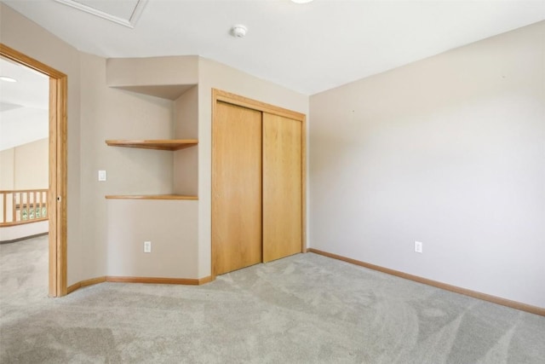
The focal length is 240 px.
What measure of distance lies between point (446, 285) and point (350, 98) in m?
2.36

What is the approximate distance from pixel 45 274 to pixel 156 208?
5.22 ft

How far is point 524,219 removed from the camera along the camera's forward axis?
6.56 ft

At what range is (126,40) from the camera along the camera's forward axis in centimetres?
221

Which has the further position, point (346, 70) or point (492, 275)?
point (346, 70)

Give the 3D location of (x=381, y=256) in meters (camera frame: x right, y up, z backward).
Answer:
(1.30, -0.88, -2.87)

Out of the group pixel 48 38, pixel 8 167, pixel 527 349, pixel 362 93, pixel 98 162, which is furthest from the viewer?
pixel 8 167

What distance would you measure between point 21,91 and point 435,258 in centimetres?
575

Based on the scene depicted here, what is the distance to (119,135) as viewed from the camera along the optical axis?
2625 millimetres

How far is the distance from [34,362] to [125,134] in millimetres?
2028

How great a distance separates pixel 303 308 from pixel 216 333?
2.41 feet

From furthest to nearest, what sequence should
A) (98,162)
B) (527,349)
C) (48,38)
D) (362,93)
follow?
(362,93)
(98,162)
(48,38)
(527,349)

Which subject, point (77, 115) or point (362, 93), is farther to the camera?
point (362, 93)

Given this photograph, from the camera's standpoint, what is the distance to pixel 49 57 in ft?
6.82

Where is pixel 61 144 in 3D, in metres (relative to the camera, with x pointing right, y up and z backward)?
(-1.93, 0.34, -2.21)

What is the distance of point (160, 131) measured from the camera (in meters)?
2.91

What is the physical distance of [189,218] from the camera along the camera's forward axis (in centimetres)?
252

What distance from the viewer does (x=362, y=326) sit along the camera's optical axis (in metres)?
1.79

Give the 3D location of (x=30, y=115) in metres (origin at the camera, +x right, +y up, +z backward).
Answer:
(-4.60, 1.26, -4.59)

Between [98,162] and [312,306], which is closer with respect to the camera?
[312,306]

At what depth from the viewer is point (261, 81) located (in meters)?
3.04

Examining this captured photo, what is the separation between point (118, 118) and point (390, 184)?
123 inches

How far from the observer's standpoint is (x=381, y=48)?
2348 mm
